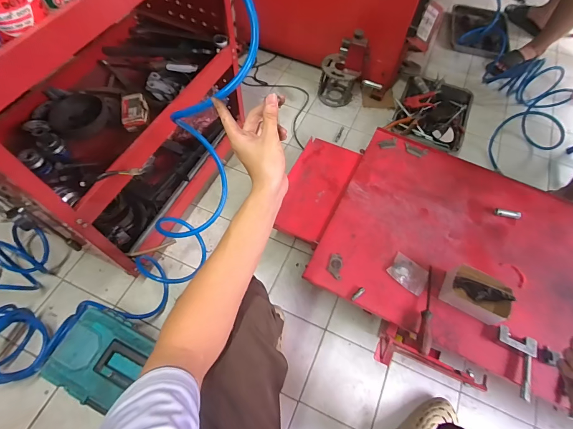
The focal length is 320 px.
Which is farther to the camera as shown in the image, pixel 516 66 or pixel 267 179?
pixel 516 66

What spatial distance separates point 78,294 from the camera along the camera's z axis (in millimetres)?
965

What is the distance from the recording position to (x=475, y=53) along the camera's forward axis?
1494 millimetres

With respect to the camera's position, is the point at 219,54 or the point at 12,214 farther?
the point at 219,54

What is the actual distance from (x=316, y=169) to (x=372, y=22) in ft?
2.150

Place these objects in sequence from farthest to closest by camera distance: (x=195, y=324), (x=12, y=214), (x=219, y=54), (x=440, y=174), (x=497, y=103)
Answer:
(x=497, y=103) → (x=440, y=174) → (x=219, y=54) → (x=12, y=214) → (x=195, y=324)

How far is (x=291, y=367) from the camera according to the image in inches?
33.92

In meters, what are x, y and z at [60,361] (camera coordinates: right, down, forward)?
(-0.498, 0.324, 0.716)

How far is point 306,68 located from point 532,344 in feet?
4.324

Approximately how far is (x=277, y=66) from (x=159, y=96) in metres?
0.792

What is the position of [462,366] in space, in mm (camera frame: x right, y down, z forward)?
(443, 384, 792)

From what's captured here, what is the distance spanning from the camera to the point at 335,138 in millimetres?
1285

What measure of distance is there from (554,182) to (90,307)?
1.583 m

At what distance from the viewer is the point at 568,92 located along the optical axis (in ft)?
4.067

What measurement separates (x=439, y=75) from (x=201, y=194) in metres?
1.148

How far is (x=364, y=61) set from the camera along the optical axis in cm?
122.8

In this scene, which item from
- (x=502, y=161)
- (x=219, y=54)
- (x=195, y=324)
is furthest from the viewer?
(x=502, y=161)

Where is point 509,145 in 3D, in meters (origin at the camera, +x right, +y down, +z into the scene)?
(0.897, -0.279, 1.252)

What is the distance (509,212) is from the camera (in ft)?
2.934

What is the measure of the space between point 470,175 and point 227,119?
0.833 meters

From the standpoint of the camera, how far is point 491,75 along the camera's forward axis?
4.537 ft

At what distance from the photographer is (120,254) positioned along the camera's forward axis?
2.705 ft
